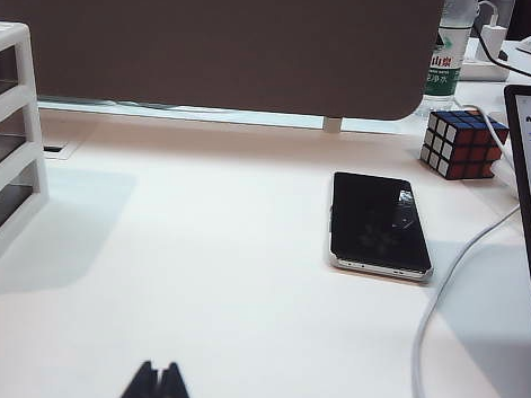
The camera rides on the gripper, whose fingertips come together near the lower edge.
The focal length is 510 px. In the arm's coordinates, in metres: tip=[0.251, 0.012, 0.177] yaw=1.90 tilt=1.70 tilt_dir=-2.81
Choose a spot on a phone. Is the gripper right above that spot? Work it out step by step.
Phone: pixel (378, 223)
Where the gripper would land: below the picture
Error right in the picture ≈ 0.158 m
Error up in the picture ≈ 0.327 m
Picture right, in the arm's axes = (cos(yaw), sin(yaw)) = (cos(1.90), sin(1.90)) = (-0.323, 0.946)
Picture up, in the arm's axes = (-sin(yaw), cos(yaw)) = (-0.946, -0.323)
Move = error right × picture right + error up × picture up = 0.158 × (-0.323, 0.946) + 0.327 × (-0.946, -0.323) = (-0.360, 0.044) m
Goal = tip + move = (0.251, 0.012) + (-0.360, 0.044) = (-0.109, 0.056) m
Length of the move = √((-0.360)² + 0.044²) = 0.363 m
Lined up (within 0.02 m)? 0.363 ≥ 0.02, so no
